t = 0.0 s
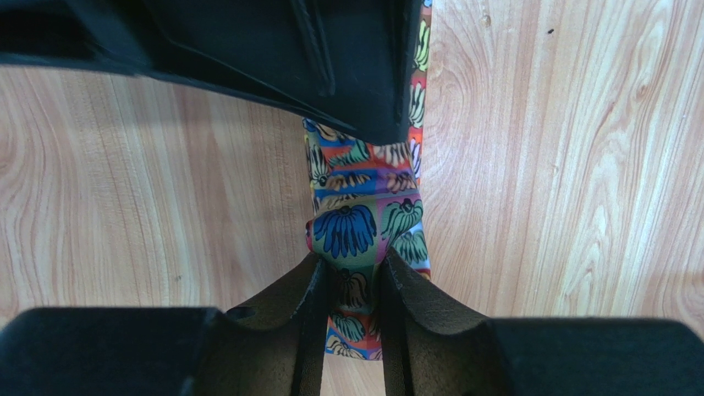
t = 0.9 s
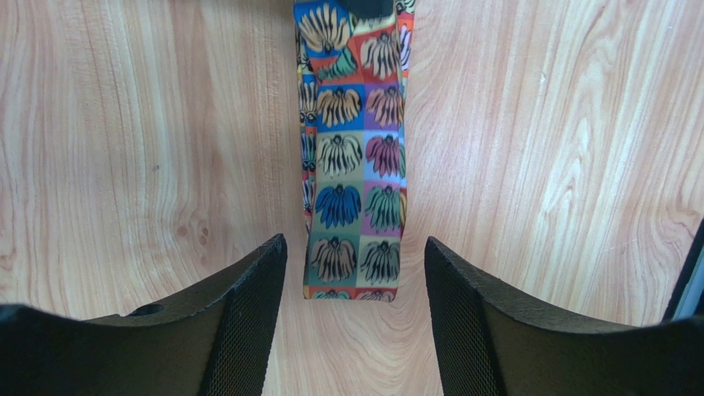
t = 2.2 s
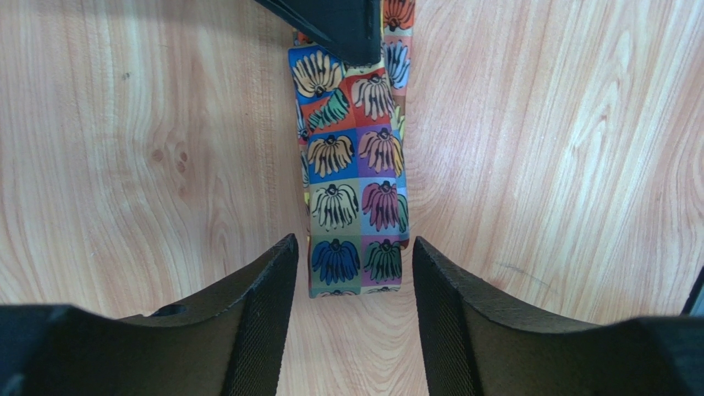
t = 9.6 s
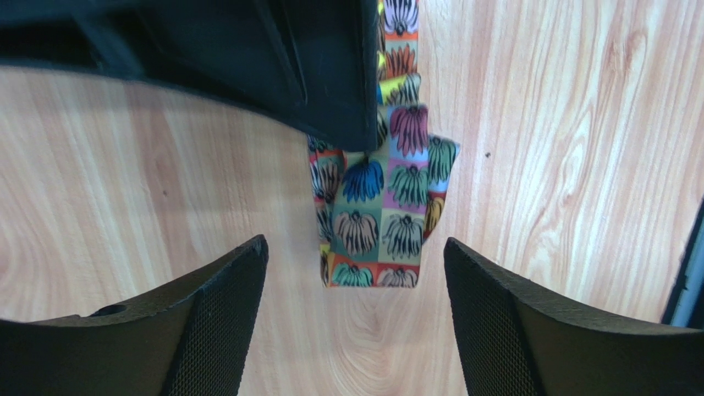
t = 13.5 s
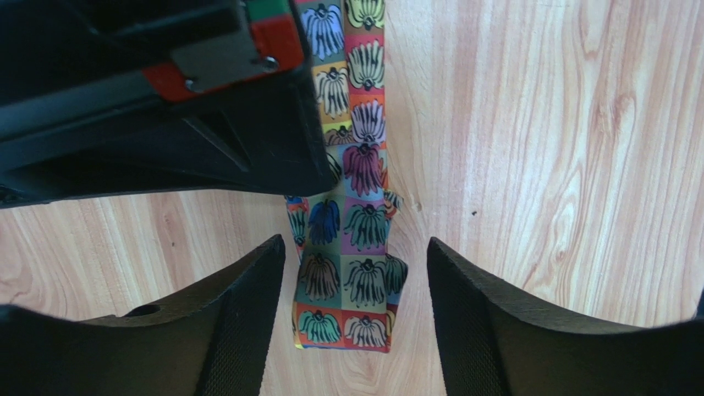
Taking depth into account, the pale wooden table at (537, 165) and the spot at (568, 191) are 2 cm apart.
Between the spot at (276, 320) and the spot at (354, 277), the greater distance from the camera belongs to the spot at (276, 320).
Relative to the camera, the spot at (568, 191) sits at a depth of 16 cm.
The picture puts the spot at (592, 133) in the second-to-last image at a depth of 17 cm.
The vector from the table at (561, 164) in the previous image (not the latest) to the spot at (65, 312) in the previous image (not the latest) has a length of 26 cm.
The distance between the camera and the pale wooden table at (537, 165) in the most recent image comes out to 16 cm.
